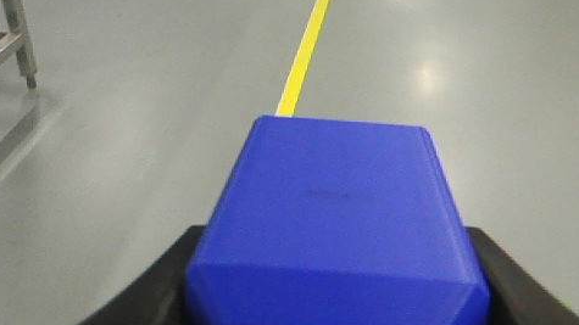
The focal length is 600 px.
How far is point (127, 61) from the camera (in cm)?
214.0
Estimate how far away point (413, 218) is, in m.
0.116
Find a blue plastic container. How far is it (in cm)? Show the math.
Position in the image: (335, 250)
Opposite edges: (185, 273), (483, 273)
Size in pixels = 483 - 185 = 298 px
Physical size ~ 4.7 cm
Depth = focal length * physical size / size in pixels = 600 * 4.7 / 298 = 9.5 cm
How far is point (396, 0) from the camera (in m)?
2.774
